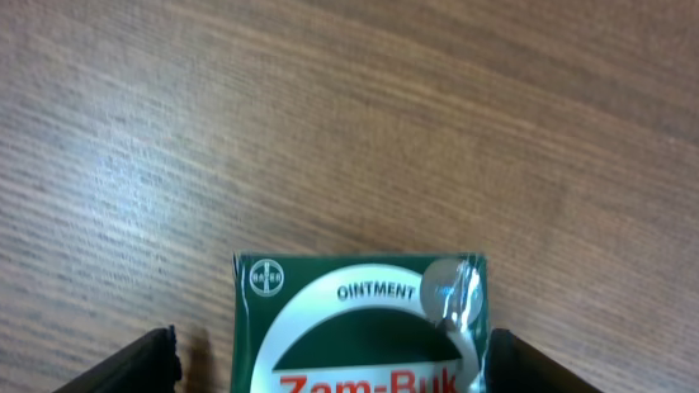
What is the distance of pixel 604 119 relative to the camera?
151 mm

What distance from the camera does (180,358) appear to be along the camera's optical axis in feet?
0.355

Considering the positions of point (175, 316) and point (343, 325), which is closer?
point (343, 325)

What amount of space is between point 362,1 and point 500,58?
0.052 metres

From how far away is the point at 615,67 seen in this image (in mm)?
157

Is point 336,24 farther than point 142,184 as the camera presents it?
Yes

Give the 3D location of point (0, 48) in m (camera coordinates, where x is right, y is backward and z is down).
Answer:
(-0.100, -0.114, -0.042)

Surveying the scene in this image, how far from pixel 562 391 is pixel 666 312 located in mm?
105

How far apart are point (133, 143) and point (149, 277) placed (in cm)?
3.9

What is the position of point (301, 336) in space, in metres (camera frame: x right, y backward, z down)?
(-0.010, -0.086, 0.030)

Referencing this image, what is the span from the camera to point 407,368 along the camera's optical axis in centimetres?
8.9

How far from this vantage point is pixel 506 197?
137mm

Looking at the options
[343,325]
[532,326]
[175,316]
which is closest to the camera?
[343,325]

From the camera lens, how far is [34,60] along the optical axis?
115 millimetres

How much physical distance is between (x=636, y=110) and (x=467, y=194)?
7.7 centimetres

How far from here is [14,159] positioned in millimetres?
109

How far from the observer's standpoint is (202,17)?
128 mm

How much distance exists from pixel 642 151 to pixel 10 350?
8.15 inches

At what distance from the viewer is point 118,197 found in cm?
11.3

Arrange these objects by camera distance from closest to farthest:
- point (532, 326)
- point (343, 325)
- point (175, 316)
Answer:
point (343, 325), point (175, 316), point (532, 326)

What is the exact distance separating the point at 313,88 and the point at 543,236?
0.293 feet

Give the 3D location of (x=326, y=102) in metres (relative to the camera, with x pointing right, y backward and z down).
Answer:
(-0.007, -0.131, -0.030)

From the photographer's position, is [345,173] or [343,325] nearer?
[343,325]
